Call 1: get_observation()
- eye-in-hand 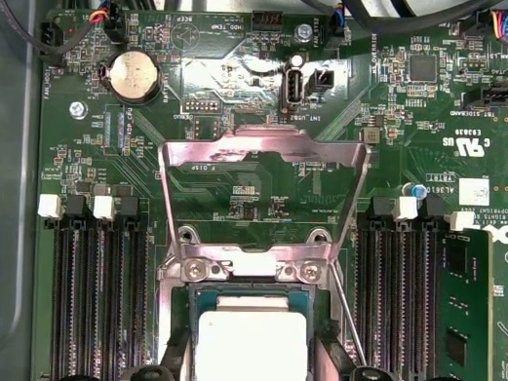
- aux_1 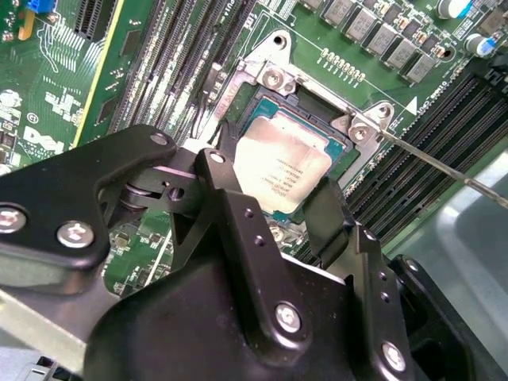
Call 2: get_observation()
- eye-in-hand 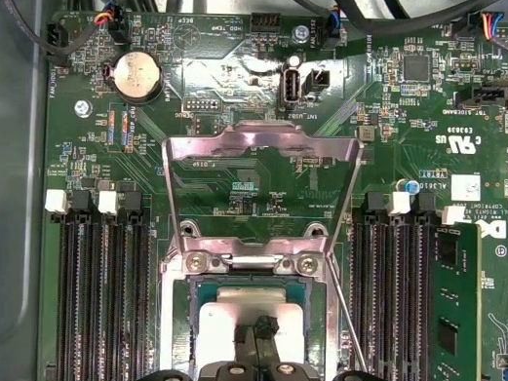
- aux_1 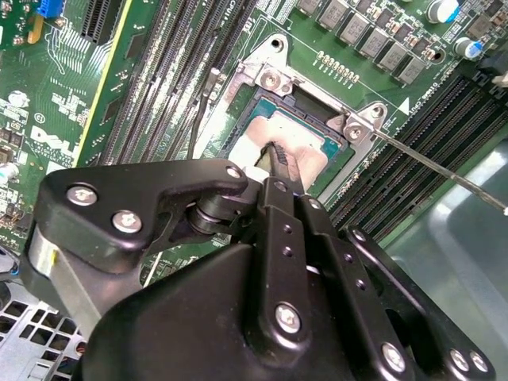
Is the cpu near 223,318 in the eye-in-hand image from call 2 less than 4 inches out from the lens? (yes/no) No
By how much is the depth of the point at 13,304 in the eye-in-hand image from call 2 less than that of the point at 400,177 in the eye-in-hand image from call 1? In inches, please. 0.9 inches
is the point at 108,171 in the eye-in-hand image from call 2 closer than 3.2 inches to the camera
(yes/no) No
